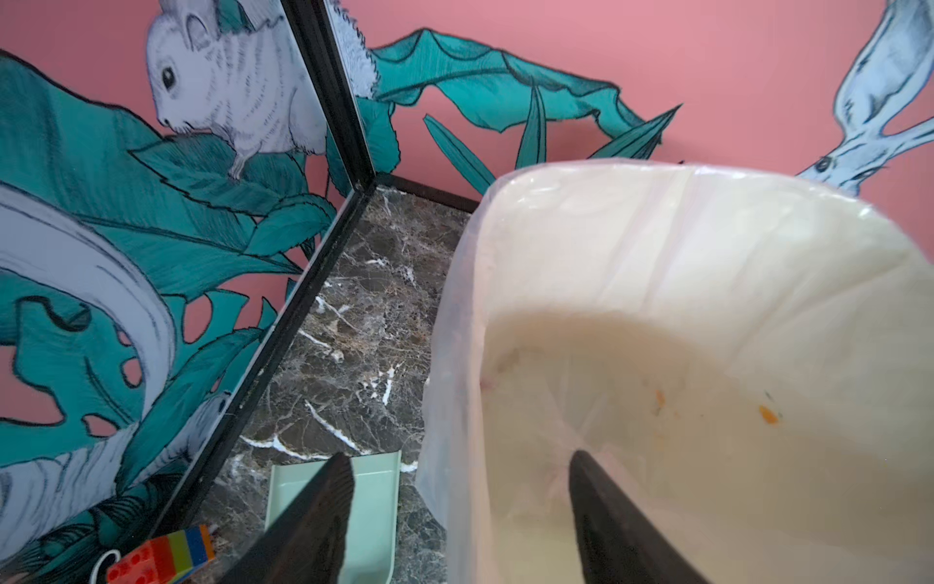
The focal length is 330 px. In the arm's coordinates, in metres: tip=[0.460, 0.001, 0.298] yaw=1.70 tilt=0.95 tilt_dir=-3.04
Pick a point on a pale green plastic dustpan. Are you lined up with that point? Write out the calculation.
Pale green plastic dustpan: at (368, 556)
Going straight down, the gripper lands at: (447, 469)
Error right in the image ≈ -0.075 m
Error up in the image ≈ -0.069 m
Image right, in the arm's axes = (cos(yaw), sin(yaw)) = (cos(1.70), sin(1.70)) = (-0.129, 0.992)
Image up, in the arm's axes = (-sin(yaw), cos(yaw)) = (-0.992, -0.129)
Move = error right * image right + error up * image up = -0.075 * (-0.129, 0.992) + (-0.069) * (-0.992, -0.129) = (0.078, -0.065) m
New position = tip + move = (0.460, 0.001) + (0.078, -0.065) = (0.538, -0.064) m
Length of the move = sqrt(0.078^2 + (-0.065)^2) = 0.102 m
Lined up (within 0.02 m)? 0.102 >= 0.02, so no
